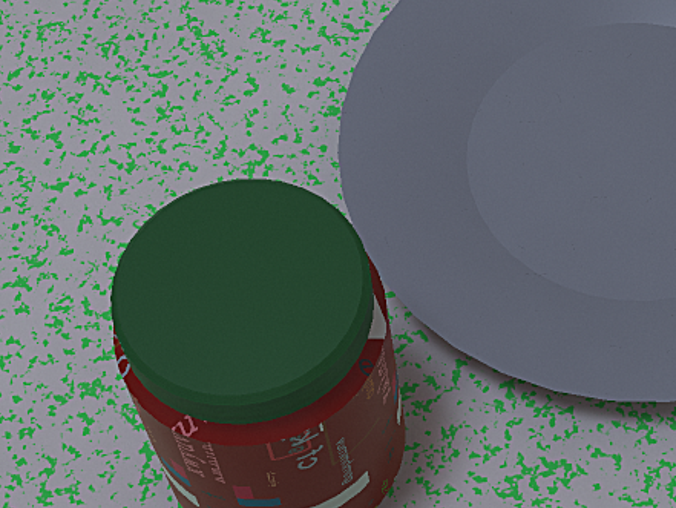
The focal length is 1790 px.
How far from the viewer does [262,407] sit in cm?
46.6

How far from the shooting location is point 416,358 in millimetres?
579

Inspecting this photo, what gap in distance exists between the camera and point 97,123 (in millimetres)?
640

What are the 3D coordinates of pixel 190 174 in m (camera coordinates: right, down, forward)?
(-0.051, -0.028, 0.625)

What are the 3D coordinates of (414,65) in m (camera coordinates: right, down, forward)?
(0.027, -0.066, 0.624)

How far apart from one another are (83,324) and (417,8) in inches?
6.36

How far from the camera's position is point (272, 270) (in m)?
0.482

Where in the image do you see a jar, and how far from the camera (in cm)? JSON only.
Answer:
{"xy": [261, 362], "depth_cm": 46.7}

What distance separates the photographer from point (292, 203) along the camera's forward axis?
1.615 feet

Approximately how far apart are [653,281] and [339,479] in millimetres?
135

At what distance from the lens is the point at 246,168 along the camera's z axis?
2.047ft

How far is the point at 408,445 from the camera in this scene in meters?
0.563

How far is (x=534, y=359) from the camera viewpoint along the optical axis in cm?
55.7

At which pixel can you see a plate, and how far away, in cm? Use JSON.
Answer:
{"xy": [639, 154], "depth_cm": 60.6}
